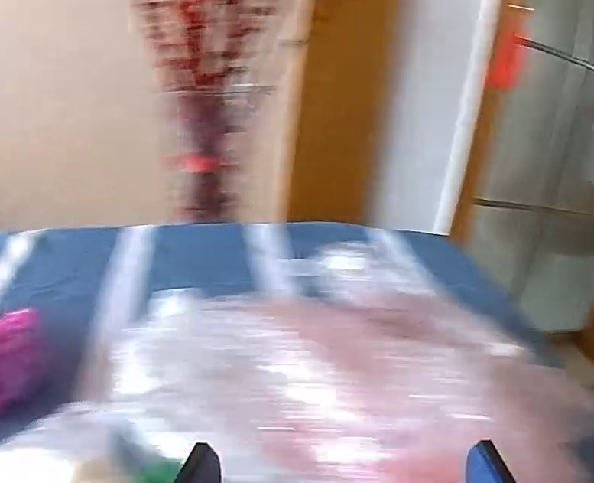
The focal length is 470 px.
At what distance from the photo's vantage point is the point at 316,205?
919mm

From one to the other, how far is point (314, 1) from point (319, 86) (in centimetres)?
16.0

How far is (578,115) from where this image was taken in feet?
4.115

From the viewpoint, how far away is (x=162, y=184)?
2.838 feet

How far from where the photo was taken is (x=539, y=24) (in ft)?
3.642

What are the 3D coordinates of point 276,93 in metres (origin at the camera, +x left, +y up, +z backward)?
(0.041, 0.271, -0.826)

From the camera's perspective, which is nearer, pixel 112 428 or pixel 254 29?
pixel 112 428

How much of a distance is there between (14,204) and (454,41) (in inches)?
35.61

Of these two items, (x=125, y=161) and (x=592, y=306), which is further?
(x=592, y=306)

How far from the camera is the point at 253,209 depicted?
91.9cm

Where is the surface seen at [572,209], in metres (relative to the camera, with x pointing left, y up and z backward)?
(-0.921, 0.147, -1.403)

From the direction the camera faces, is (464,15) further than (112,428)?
Yes

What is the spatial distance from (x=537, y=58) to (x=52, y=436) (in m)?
1.403

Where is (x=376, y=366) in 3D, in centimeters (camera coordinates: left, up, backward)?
(-3.2, -5.0, -18.5)

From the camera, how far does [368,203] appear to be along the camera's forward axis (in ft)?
3.138

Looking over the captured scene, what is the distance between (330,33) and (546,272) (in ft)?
3.932

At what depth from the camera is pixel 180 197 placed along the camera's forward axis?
1.836 ft

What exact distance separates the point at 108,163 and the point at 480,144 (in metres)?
0.730

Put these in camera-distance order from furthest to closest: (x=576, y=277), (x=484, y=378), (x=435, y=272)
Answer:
(x=576, y=277) → (x=435, y=272) → (x=484, y=378)

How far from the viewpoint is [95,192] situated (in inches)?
33.22

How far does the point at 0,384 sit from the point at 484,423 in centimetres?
25.1

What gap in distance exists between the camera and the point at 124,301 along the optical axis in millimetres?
356

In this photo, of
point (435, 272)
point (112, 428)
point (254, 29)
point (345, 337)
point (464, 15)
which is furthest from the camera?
point (464, 15)
